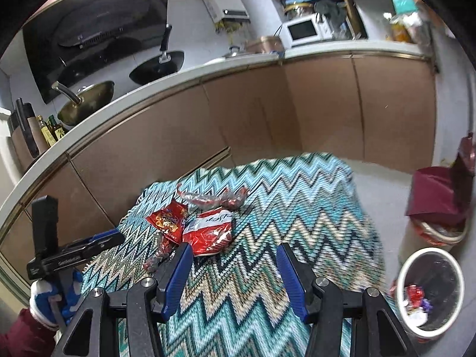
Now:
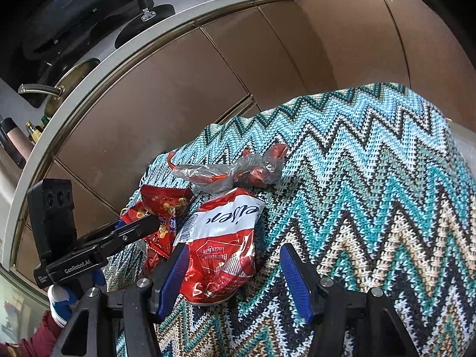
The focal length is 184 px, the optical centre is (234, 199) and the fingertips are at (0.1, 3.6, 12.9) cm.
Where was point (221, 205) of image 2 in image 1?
[212, 214]
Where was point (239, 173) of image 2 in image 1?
[222, 200]
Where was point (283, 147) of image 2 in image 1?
[246, 189]
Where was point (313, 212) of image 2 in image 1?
[258, 220]
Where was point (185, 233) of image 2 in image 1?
[192, 227]
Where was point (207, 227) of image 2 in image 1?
[206, 223]
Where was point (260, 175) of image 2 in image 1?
[233, 202]
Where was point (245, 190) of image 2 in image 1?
[226, 208]
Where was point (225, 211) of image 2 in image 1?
[215, 216]
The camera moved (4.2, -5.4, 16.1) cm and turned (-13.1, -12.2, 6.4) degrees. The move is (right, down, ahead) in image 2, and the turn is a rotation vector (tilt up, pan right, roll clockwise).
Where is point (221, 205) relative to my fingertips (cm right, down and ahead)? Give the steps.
Match in image 1: (212, 214)
Lens distortion: small
Without the rotation = (212, 214) rotated by (13.1, 12.2, -6.4) degrees = (251, 172)
Parallax in y = 172 - 205 = -33 px
Pixels from centre = 172 - 199 = -27 px
Depth = (focal length * move down - pixels from centre * move ahead) / parallax = (184 * (-5.4) - (-27) * 16.1) / (-33) = (-993.6 - (-434.7)) / (-33) = -558.9 / (-33) = 16.9 cm
Right of the camera = (x - centre x) * depth / focal length = (221 - 234) * 16.9 / 184 = -1.2 cm
Down from the camera = (y - centre y) * depth / focal length = (205 - 199) * 16.9 / 184 = 0.6 cm
From the fingertips = (right, down, depth) - fingertips = (-1.2, 0.6, 16.9) - (0.1, 3.6, 12.9) = (-1.3, -3.0, 4.0) cm
Between the fingers? no
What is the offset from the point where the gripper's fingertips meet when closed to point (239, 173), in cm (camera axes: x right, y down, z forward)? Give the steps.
Match in image 1: (222, 200)
Lens distortion: small
Without the rotation = (222, 200) rotated by (13.1, 12.2, -6.4) degrees = (259, 156)
Parallax in x = 259 - 239 = 20 px
Pixels from centre = 259 - 234 = 25 px
Depth = (focal length * move right - pixels from centre * move ahead) / parallax = (184 * 4.2 - 25 * 16.1) / 20 = (772.8 - 402.5) / 20 = 370.3 / 20 = 18.5 cm
Right of the camera = (x - centre x) * depth / focal length = (239 - 234) * 18.5 / 184 = 0.5 cm
Down from the camera = (y - centre y) * depth / focal length = (173 - 199) * 18.5 / 184 = -2.6 cm
From the fingertips = (right, down, depth) - fingertips = (0.5, -2.6, 18.5) - (0.1, 3.6, 12.9) = (0.4, -6.2, 5.6) cm
Between the fingers? no
